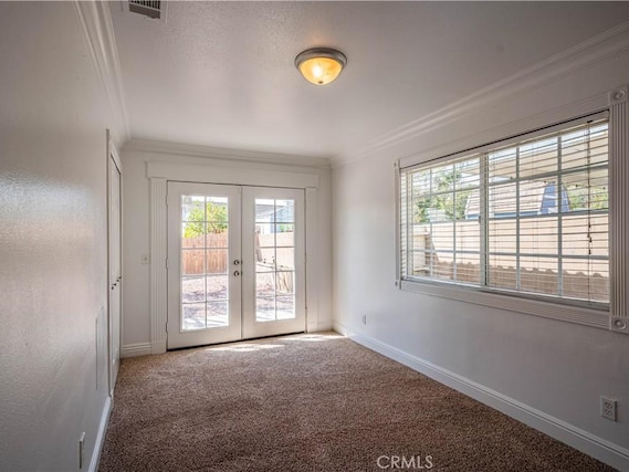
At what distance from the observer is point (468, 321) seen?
2946 mm

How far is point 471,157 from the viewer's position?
117 inches

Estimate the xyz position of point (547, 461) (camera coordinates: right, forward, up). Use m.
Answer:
(1.38, 2.09, -1.33)

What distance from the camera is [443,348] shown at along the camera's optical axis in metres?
3.18

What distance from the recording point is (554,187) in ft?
7.82

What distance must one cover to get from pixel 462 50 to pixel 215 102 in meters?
1.87

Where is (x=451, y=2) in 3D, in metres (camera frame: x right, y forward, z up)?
(0.67, 1.71, 1.14)

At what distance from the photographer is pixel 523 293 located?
8.40ft

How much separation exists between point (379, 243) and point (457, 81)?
6.43 ft

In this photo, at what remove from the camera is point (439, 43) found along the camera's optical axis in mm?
2055

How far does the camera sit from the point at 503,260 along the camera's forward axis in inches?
108

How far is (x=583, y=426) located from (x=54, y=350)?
9.33ft

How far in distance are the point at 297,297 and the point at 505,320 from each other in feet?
9.16

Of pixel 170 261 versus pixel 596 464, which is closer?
pixel 596 464

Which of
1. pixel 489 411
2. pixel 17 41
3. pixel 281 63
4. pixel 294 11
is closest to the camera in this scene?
pixel 17 41

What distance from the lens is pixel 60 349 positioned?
1299 millimetres

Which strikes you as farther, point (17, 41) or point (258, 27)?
point (258, 27)

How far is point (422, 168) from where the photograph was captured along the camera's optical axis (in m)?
3.44

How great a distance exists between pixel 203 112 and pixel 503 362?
319cm

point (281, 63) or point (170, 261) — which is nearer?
point (281, 63)

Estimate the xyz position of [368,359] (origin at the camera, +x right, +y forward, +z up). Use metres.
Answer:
(0.58, 3.80, -1.34)

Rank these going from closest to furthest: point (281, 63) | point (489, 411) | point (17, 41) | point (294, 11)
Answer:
1. point (17, 41)
2. point (294, 11)
3. point (281, 63)
4. point (489, 411)

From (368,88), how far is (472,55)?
2.42ft
